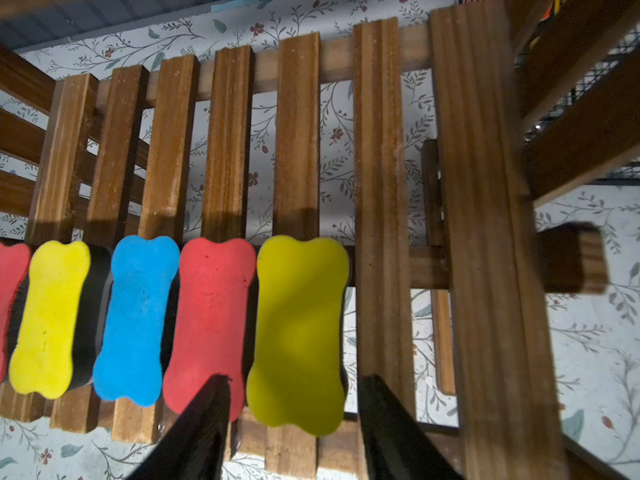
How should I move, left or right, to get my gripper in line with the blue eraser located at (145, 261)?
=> left
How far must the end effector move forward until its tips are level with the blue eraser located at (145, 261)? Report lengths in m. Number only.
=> 0.050
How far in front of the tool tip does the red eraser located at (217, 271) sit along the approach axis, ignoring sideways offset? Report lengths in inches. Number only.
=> 1.6
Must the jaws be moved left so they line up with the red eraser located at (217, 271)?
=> Yes
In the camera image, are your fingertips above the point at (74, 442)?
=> Yes
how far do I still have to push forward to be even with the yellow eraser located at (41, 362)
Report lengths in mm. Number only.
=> 30
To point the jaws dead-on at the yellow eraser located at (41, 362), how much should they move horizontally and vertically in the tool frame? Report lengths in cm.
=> left by 12.8, down by 2.5
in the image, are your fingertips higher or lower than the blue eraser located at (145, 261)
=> Lower
